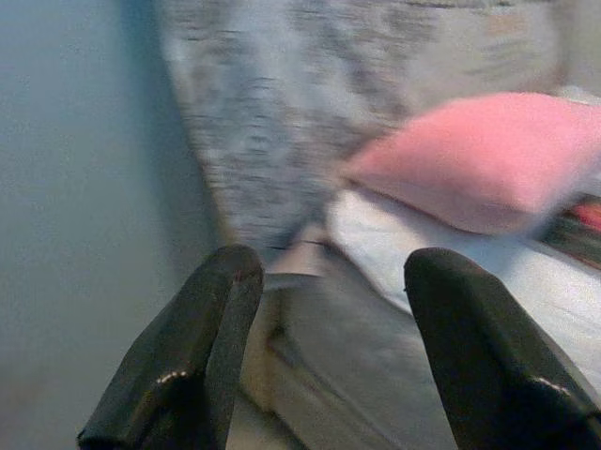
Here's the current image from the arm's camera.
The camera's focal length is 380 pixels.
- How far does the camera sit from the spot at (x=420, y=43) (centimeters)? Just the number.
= 68.2
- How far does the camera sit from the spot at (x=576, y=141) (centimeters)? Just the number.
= 46.5
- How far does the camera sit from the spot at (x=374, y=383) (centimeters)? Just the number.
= 56.2
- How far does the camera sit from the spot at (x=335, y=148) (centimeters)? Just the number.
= 58.9
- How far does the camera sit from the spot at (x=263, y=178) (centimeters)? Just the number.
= 51.6
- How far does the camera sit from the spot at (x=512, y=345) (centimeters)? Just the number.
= 6.2
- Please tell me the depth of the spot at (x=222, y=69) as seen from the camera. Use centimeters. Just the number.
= 48.1
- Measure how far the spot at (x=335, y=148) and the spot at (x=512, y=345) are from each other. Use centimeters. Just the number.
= 54.5
